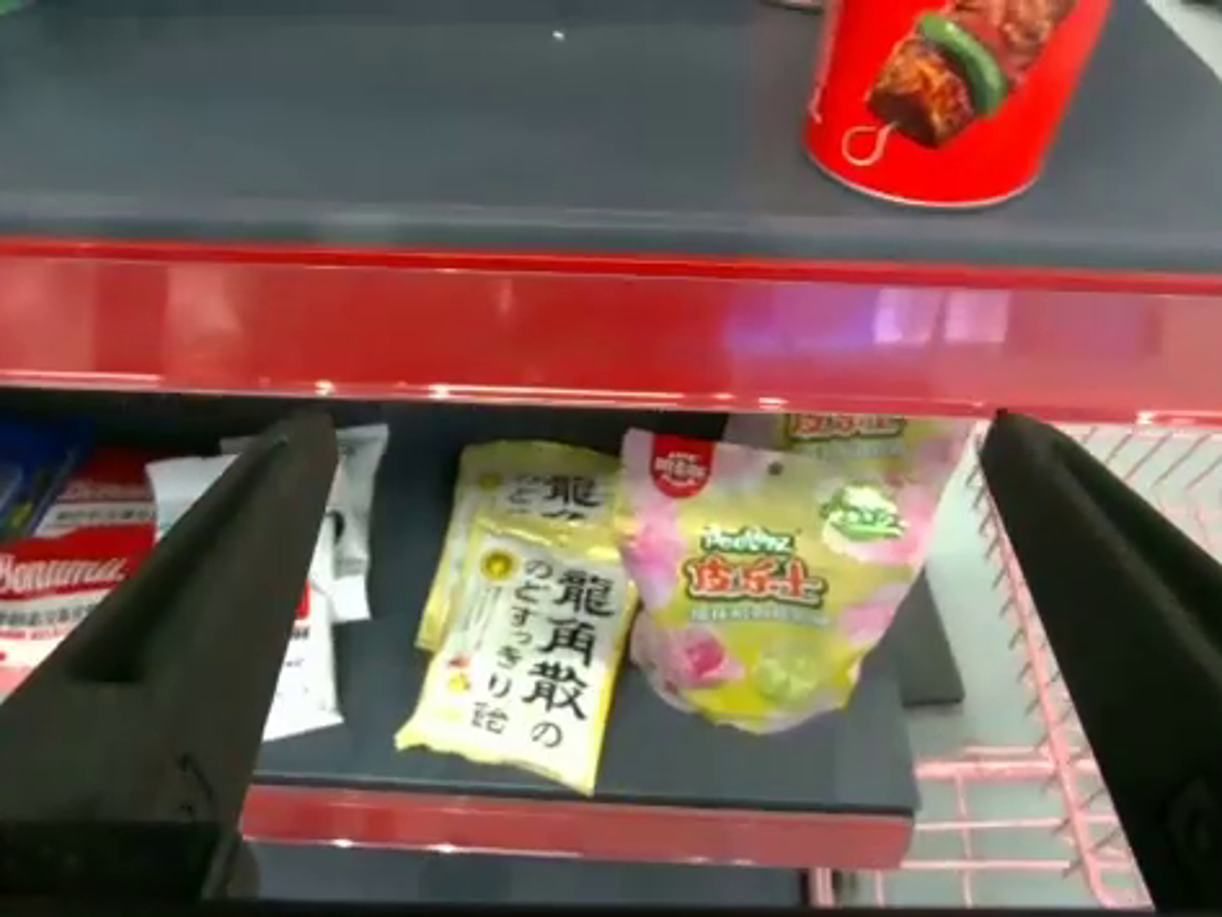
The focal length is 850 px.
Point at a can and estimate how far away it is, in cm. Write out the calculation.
Position in the image: (946, 78)
Endpoints: (809, 103), (1065, 103)
Span in pixels = 1065 − 809 = 256 px
True span ≈ 6.2 cm
Depth = focal length × true span ÷ span in pixels = 850 × 6.2 ÷ 256 = 20.6 cm
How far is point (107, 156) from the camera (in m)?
0.246
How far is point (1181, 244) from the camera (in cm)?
21.2
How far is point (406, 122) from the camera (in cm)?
25.9
